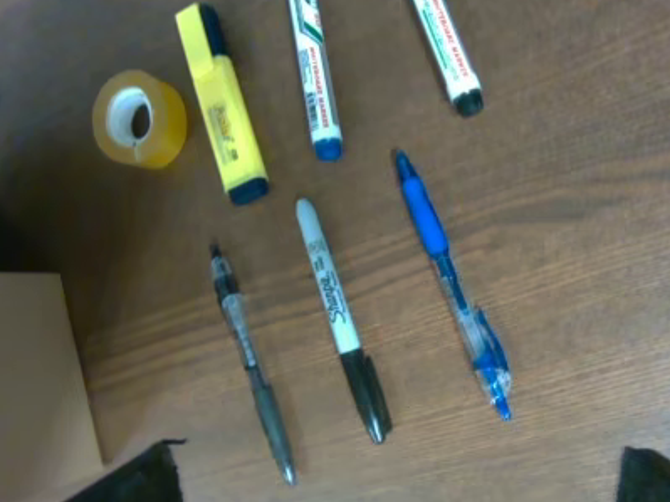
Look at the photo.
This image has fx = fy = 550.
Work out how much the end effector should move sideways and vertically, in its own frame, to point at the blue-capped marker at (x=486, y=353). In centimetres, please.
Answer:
The alignment correction needed for the blue-capped marker at (x=486, y=353) in the tool frame is 3.9 centimetres to the right and 7.5 centimetres down.
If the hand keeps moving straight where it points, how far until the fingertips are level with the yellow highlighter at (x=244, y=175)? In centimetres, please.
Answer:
Approx. 22.5 centimetres.
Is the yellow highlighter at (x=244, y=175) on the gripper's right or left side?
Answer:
Left, judging by the image.
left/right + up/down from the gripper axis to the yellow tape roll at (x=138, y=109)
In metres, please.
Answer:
The sideways and vertical offset from the gripper's axis to the yellow tape roll at (x=138, y=109) is 0.168 metres to the left and 0.025 metres up.
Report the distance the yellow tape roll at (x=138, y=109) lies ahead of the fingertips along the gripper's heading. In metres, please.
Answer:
It's 0.278 metres.
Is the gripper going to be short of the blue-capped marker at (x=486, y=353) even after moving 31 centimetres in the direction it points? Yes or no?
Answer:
no
